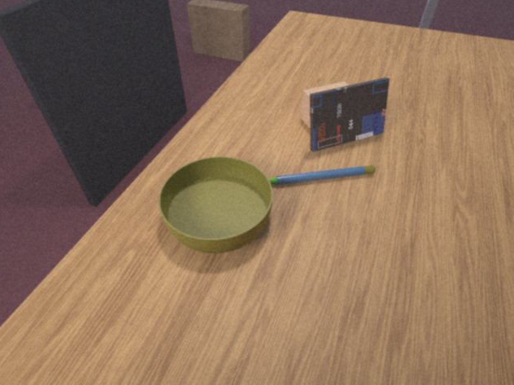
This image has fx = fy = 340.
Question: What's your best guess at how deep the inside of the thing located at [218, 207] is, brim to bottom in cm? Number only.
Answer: 2.5

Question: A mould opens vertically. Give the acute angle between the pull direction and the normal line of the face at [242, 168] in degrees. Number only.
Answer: 86

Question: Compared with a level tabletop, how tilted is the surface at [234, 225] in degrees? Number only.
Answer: 0

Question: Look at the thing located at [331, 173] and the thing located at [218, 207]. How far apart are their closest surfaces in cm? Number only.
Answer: 0.8

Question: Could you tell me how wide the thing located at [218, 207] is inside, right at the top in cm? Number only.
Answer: 11.1

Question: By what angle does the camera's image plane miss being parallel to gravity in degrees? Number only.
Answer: 47

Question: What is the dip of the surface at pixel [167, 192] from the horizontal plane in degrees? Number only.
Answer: 85

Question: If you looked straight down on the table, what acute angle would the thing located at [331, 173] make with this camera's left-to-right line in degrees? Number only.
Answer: 10

